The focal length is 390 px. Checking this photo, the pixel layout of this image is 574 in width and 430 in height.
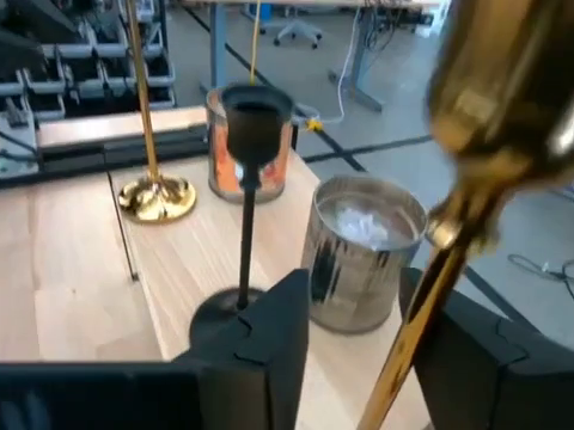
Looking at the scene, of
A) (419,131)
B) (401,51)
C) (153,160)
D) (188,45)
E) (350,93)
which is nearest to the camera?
(153,160)

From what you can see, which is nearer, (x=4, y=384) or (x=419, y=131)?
(x=4, y=384)

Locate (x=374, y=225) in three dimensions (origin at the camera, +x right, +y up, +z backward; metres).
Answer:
(0.054, -0.006, -0.233)

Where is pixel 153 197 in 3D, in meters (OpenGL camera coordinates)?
(-0.118, 0.015, -0.354)

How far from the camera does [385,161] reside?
2.44 metres

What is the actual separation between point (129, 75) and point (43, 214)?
6.175ft

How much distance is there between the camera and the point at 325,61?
3772 mm

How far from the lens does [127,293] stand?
462 mm

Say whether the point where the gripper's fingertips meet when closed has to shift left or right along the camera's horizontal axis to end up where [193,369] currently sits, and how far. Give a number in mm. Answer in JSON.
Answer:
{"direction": "left", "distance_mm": 28}

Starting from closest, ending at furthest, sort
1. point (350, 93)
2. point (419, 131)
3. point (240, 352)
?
point (240, 352)
point (419, 131)
point (350, 93)

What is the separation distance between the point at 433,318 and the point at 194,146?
659 mm

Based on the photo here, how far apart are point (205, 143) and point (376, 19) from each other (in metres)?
2.63

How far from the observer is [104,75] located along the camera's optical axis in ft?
6.96

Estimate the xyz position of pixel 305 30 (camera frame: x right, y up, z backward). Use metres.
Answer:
(0.208, 2.001, -4.173)

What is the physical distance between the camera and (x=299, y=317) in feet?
0.27

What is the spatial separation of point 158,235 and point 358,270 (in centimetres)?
18.3

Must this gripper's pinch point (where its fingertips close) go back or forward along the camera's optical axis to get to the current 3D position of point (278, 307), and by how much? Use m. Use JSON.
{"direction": "back", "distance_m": 0.029}

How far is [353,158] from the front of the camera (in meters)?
2.43

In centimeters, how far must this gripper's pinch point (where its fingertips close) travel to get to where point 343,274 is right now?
12.9

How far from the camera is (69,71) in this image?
2054 millimetres

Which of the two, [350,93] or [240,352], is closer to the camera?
[240,352]

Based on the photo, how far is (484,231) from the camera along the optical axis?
0.06 metres

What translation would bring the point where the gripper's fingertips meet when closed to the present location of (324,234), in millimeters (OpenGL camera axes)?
(3, 8, -123)

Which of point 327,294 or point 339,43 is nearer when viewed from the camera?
point 327,294

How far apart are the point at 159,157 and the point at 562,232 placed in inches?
85.68

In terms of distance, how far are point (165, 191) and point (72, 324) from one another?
0.19 metres

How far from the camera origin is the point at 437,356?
0.256 ft
